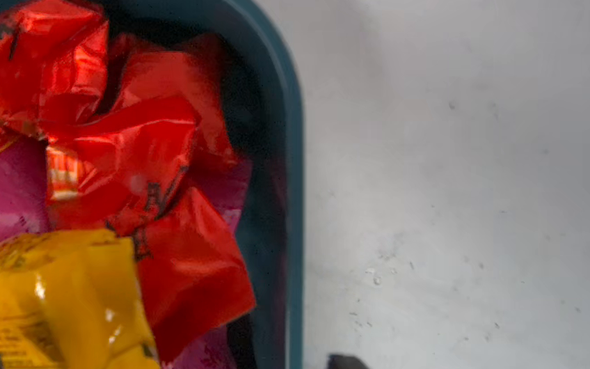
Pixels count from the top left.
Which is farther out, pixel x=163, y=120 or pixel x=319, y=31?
pixel x=319, y=31

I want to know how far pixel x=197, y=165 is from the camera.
15.8 cm

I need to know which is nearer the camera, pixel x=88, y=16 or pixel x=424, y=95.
pixel x=88, y=16

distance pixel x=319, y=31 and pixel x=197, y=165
8.6 cm

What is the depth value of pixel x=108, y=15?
16.3 cm

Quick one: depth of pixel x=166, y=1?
15.3 cm

